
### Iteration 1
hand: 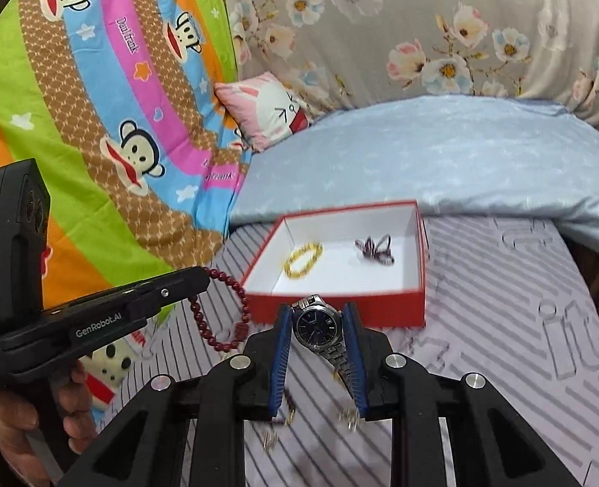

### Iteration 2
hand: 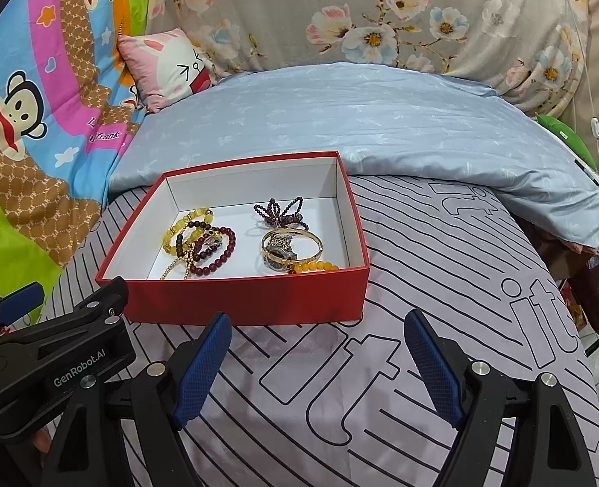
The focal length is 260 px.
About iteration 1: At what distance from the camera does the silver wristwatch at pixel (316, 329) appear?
12.2 centimeters.
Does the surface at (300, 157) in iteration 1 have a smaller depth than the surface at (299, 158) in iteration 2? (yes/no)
No.
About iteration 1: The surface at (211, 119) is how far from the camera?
86.1 centimeters.
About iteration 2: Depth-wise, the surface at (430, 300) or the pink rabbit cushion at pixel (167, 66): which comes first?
The surface at (430, 300).
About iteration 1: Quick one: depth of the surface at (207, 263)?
54.4 centimeters.
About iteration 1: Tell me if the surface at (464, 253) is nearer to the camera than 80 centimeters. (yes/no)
Yes.
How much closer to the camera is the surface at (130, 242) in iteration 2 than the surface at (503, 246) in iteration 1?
7.0 centimeters.
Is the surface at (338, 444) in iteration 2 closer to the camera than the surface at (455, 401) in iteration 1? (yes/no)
No.
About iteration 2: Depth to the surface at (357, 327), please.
20.4 centimeters.
